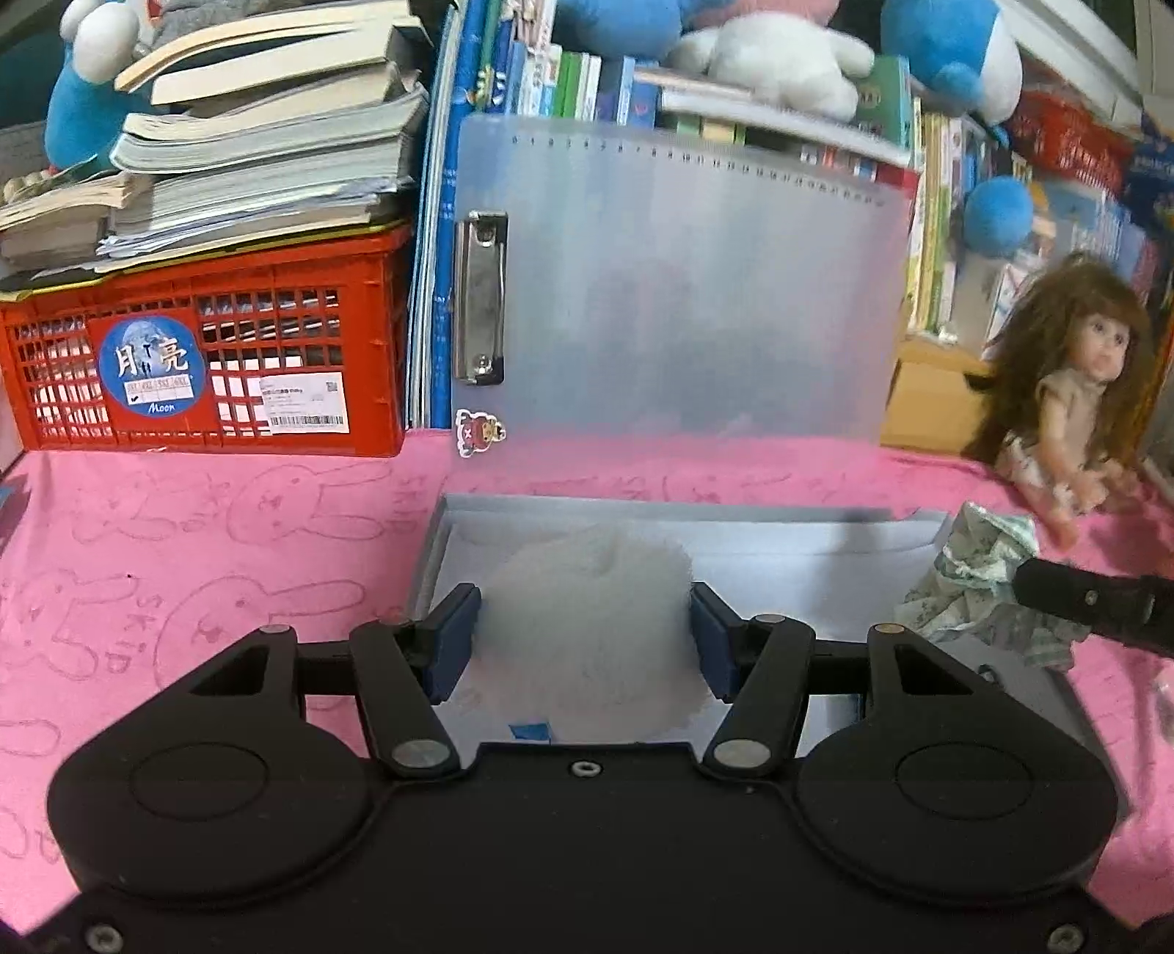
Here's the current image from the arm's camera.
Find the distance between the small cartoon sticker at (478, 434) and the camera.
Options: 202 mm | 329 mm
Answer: 329 mm
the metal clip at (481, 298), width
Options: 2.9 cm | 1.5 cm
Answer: 2.9 cm
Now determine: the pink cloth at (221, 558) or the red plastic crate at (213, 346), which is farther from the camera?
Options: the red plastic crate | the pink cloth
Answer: the red plastic crate
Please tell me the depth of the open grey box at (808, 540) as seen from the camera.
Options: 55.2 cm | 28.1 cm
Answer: 28.1 cm
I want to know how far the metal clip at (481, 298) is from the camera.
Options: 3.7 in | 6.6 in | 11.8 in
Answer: 11.8 in
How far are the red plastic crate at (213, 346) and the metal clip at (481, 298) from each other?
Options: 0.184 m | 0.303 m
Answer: 0.184 m
